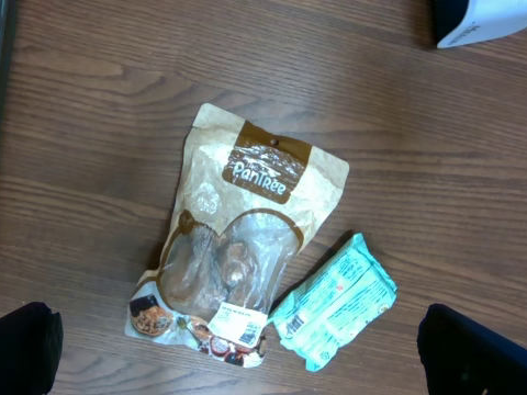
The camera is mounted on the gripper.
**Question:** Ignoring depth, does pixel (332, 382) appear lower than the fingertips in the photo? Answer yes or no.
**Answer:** Yes.

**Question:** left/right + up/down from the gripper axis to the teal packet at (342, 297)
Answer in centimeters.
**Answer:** In the tool frame, pointing the fingers straight at the teal packet at (342, 297) calls for a shift of 11 cm to the right and 16 cm down.

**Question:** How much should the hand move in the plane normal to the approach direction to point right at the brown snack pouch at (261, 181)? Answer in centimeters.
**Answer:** The alignment correction needed for the brown snack pouch at (261, 181) in the end effector's frame is 3 cm to the right and 6 cm down.

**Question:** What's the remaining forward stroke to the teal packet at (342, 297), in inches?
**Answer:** Along where the gripper points, the separation between its tips and the teal packet at (342, 297) is 8 in.

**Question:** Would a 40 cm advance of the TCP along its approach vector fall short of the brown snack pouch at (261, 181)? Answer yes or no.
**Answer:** No

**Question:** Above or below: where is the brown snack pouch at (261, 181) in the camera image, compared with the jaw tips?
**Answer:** The brown snack pouch at (261, 181) appears above the jaw tips in the camera image.

